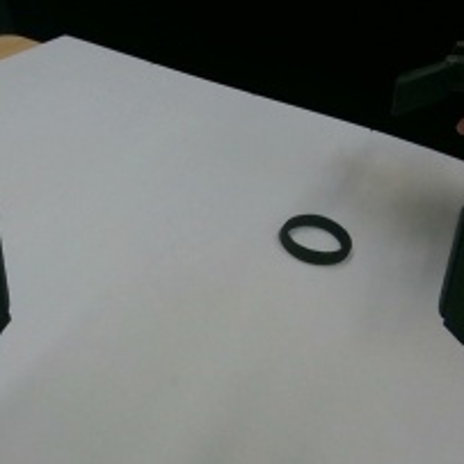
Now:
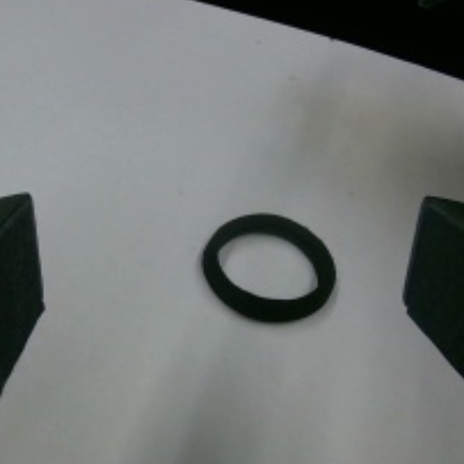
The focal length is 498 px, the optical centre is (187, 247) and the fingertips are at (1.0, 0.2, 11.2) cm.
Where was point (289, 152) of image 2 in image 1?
[332, 190]
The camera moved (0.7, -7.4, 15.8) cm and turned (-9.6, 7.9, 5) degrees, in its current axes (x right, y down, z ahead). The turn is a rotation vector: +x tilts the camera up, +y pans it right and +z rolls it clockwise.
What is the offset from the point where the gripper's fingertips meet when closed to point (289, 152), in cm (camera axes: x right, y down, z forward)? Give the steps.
Same point in image 1: (332, 190)
Lens distortion: small
With the camera's turn undone = (332, 190) rotated by (9.6, -7.9, -5) degrees = (255, 96)
Disparity in y = 96 - 152 = -56 px
Pixels from centre = 96 - 247 = -151 px
Depth = (focal length × move down - pixels from centre × move ahead) / disparity = (498 × (-7.4) - (-151) × 15.8) / (-56) = (-3685.2 - (-2385.8)) / (-56) = -1299.4 / (-56) = 23.2 cm
Right of the camera = (x - centre x) × depth / focal length = (289 - 187) × 23.2 / 498 = 4.8 cm
Down from the camera = (y - centre y) × depth / focal length = (152 - 247) × 23.2 / 498 = -4.4 cm
From the fingertips = (right, down, depth) - fingertips = (4.8, -4.4, 23.2) - (1.0, 0.2, 11.2) = (3.8, -4.6, 12.0) cm
If I closed now, would that point be between the fingertips? no
